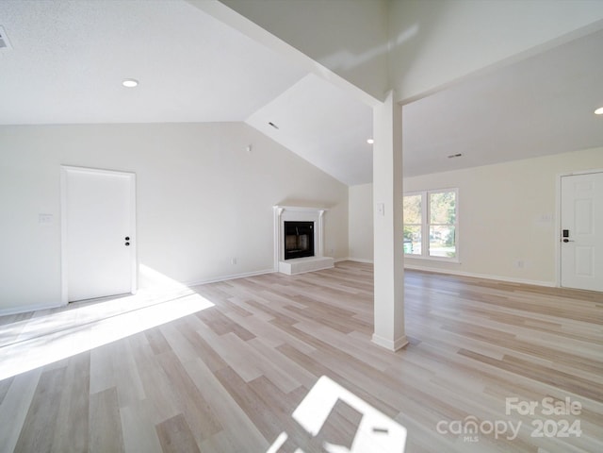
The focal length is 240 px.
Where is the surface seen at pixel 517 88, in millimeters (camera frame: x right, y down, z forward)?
(2697, -1722, 2986)

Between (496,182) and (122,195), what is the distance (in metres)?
7.08

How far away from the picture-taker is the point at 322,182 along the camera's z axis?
6938mm

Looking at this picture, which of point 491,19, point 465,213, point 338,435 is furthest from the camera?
point 465,213

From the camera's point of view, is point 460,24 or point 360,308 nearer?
point 460,24

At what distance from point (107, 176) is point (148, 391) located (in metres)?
3.56

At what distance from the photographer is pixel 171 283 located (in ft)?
14.4

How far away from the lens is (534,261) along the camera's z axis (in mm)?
4551

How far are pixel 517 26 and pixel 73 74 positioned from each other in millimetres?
3691

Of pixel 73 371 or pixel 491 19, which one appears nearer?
pixel 491 19

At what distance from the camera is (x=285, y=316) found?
3.13m

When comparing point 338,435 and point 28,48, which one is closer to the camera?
point 338,435

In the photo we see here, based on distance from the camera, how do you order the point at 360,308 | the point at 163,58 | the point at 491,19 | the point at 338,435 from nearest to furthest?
the point at 338,435, the point at 491,19, the point at 163,58, the point at 360,308

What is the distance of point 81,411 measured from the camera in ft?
5.10

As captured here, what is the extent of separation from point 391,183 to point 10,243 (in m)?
4.83

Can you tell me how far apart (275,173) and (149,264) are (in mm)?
3291

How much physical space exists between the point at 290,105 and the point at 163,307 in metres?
3.98

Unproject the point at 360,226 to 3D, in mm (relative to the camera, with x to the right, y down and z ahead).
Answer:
(1817, 15, 7387)

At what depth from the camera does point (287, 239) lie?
6.36m

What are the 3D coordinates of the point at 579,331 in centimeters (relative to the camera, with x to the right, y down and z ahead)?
(303, 114, 261)

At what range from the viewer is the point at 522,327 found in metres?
2.73

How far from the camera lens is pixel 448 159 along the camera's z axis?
499cm

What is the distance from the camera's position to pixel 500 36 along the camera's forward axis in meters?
1.66
